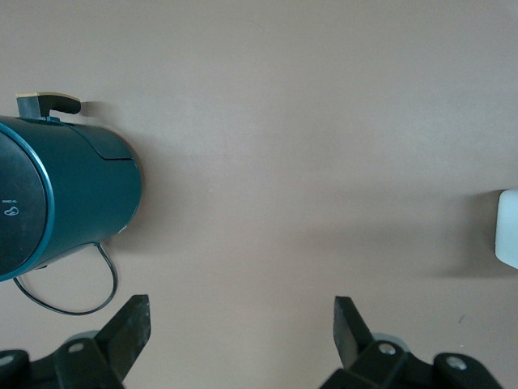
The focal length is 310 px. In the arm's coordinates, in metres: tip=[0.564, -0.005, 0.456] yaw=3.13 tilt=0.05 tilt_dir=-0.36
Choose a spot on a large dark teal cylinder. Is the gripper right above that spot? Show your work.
Large dark teal cylinder: at (70, 185)
Going straight down, the gripper lands at: (267, 212)
Gap right in the picture ~ -0.252 m
Gap up in the picture ~ 0.065 m
Picture right, in the arm's axes = (cos(yaw), sin(yaw)) = (cos(3.13), sin(3.13)) = (-1.000, 0.012)
Picture up, in the arm's axes = (-sin(yaw), cos(yaw)) = (-0.012, -1.000)
Move = gap right * picture right + gap up * picture up = -0.252 * (-1.000, 0.012) + 0.065 * (-0.012, -1.000) = (0.251, -0.068) m
Target = tip + move = (0.564, -0.005) + (0.251, -0.068) = (0.815, -0.073) m
Length of the move = sqrt(0.251**2 + (-0.068)**2) = 0.260 m
Lined up (within 0.02 m)? 0.260 >= 0.02, so no
